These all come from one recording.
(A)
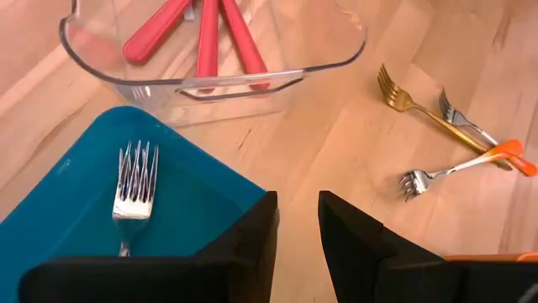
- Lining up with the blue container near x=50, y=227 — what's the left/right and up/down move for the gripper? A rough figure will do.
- left by 153 millimetres and down by 49 millimetres
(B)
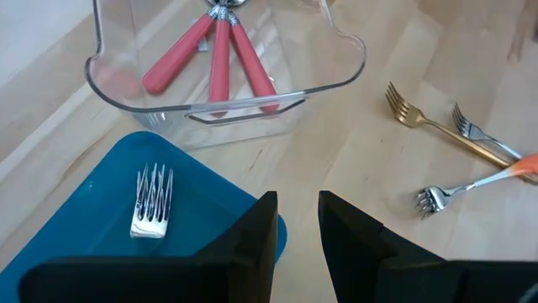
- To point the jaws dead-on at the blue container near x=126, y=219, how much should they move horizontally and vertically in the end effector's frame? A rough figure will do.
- left by 127 millimetres and down by 69 millimetres
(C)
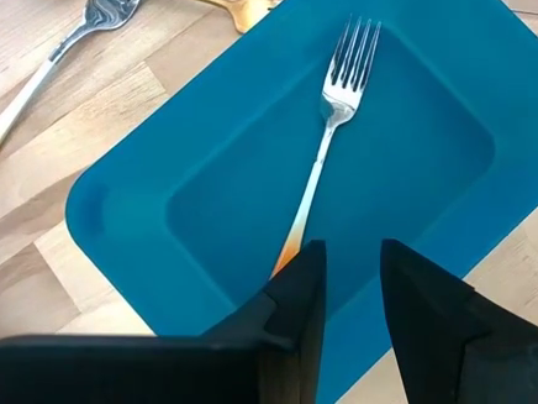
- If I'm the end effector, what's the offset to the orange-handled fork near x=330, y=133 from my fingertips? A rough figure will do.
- left by 2 millimetres, up by 9 millimetres and forward by 115 millimetres
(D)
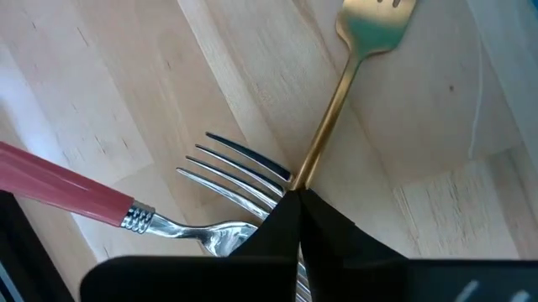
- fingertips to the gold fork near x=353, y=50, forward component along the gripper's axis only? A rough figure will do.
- 12 millimetres
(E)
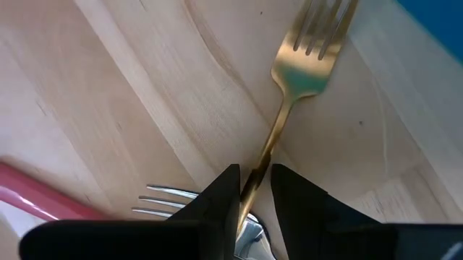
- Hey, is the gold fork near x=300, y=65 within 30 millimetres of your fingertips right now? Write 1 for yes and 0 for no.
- 0
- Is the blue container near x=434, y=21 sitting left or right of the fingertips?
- right
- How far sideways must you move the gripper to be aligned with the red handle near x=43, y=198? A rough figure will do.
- left by 106 millimetres
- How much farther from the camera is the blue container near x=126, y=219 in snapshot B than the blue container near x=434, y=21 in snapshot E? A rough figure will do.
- 132 millimetres
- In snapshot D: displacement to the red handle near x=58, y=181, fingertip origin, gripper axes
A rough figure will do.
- left by 76 millimetres, up by 19 millimetres and back by 22 millimetres
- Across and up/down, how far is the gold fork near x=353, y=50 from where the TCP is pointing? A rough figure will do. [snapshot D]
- right by 20 millimetres and up by 57 millimetres
